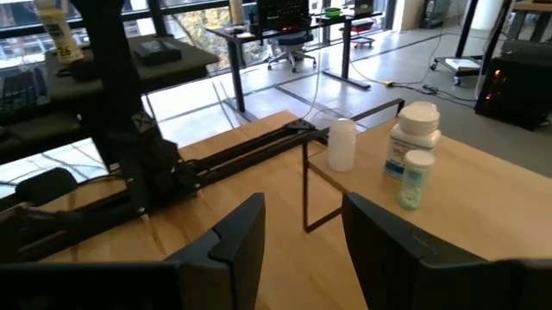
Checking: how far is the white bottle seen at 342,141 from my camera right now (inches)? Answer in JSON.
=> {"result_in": 13}
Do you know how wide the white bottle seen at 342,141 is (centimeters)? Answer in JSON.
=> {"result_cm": 4}
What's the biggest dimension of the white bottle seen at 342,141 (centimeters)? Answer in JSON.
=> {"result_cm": 7}
